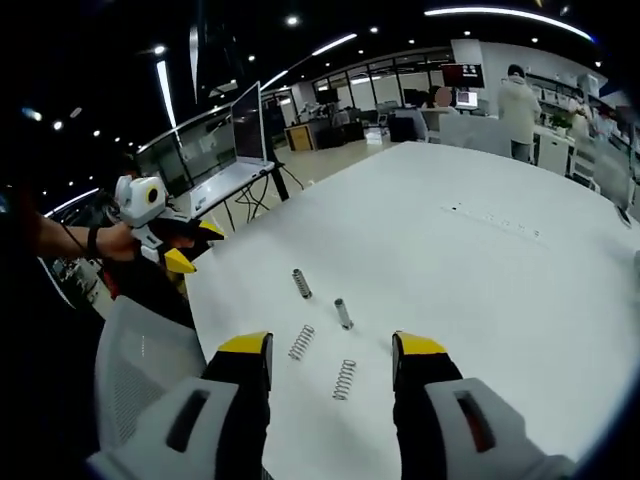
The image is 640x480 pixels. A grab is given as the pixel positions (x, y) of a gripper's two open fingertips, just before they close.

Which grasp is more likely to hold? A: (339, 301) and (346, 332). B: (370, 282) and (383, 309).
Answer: A

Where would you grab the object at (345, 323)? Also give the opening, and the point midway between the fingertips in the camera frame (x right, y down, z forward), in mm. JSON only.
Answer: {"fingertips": [[334, 320], [353, 312]], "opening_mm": 27, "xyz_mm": [20, 93, 264]}

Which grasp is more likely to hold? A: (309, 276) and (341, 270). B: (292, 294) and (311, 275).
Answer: B

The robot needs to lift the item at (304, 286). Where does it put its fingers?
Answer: [[287, 287], [318, 282]]

